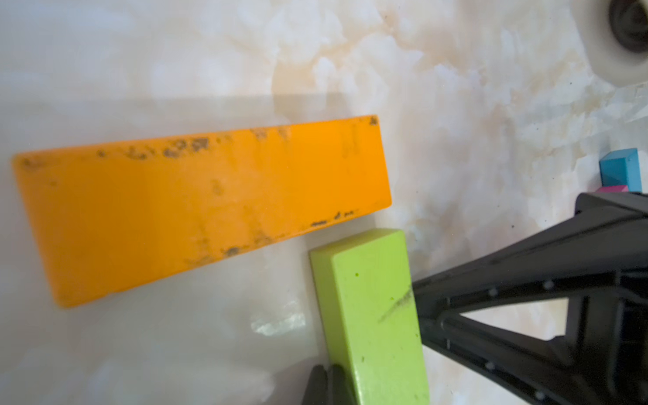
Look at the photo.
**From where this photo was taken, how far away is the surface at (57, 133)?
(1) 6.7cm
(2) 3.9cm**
(1) 6.7cm

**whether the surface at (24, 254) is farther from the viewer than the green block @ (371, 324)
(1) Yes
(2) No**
(2) No

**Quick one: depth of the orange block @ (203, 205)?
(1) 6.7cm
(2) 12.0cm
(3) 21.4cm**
(1) 6.7cm

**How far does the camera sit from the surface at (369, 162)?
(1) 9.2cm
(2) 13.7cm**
(1) 9.2cm

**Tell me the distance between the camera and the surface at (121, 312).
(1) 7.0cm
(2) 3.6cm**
(1) 7.0cm

